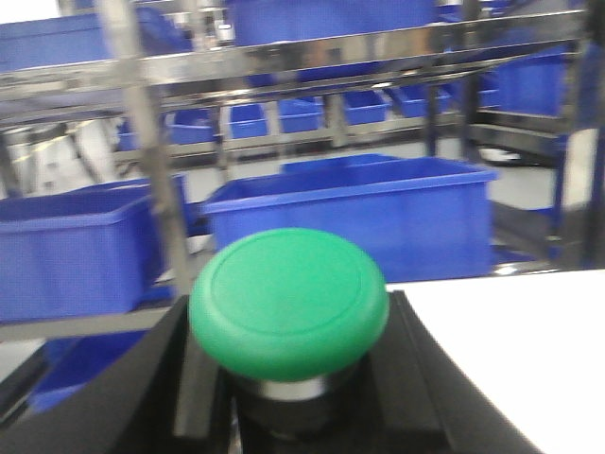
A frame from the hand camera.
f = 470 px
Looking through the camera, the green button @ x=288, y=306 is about 8.1 cm away.
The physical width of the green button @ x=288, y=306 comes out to 3.6 cm.
